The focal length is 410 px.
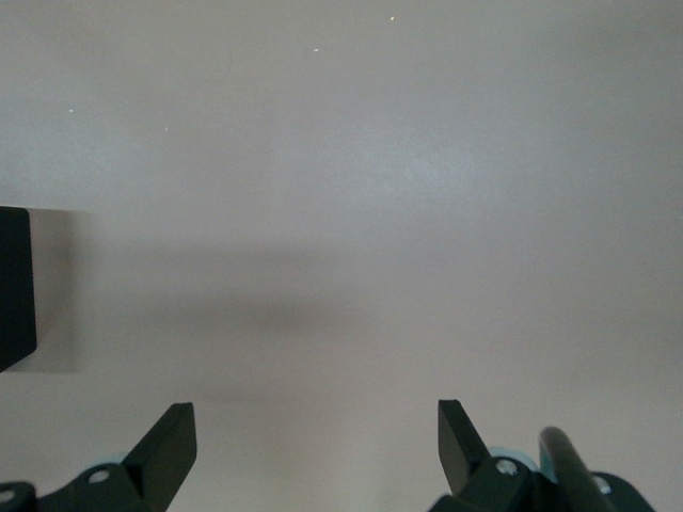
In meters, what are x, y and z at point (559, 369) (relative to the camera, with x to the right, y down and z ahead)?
(0.330, 0.171, 0.627)

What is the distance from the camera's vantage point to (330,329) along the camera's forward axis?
2.042 feet

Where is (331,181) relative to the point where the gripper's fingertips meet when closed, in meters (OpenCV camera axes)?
(-0.008, -0.169, 0.431)

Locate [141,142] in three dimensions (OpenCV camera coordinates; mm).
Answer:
(-292, -166, 590)

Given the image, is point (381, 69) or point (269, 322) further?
point (269, 322)

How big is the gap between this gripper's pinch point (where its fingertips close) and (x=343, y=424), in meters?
0.517

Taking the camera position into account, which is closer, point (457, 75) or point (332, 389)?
point (457, 75)

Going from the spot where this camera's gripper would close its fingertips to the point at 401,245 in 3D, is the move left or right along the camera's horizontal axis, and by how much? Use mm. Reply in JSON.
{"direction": "right", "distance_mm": 95}

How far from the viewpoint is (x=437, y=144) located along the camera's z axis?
58.7 centimetres

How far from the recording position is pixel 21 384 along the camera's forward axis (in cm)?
63.8

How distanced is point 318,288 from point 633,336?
0.482 m

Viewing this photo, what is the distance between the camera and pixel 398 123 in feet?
1.915

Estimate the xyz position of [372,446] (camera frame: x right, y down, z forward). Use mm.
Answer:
(45, 297, 646)

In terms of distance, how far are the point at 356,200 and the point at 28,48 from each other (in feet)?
1.665

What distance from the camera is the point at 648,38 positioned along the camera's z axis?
0.565 m

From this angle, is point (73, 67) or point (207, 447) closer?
point (73, 67)

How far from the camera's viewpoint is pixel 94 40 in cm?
57.3

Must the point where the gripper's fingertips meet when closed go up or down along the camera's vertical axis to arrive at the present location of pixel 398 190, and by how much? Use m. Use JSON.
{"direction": "up", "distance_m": 0.157}

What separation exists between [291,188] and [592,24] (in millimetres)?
475

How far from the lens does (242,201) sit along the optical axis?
0.600 m

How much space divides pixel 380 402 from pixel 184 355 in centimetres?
31.0

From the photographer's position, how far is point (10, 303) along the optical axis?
572 mm

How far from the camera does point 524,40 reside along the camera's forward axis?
1.861ft

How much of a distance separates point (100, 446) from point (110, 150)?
461mm

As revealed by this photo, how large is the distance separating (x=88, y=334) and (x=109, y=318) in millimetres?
43
